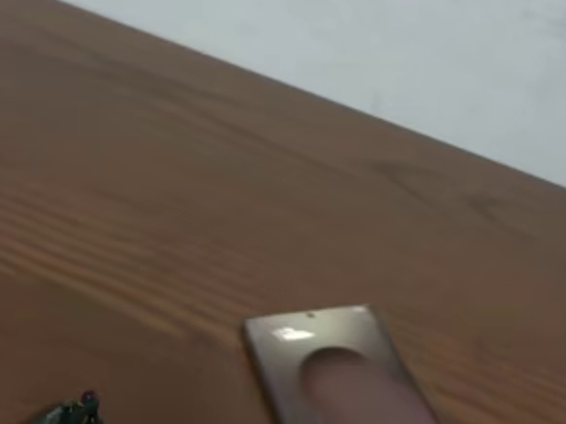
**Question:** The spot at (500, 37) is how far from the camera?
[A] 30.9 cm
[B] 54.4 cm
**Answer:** B

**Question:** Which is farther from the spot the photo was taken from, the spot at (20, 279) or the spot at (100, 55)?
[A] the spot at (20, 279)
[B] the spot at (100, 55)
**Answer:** B

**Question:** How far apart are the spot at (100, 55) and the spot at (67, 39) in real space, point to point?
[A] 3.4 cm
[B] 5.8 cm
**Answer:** A

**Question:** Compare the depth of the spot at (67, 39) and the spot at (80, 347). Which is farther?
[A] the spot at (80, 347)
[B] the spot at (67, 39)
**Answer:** B

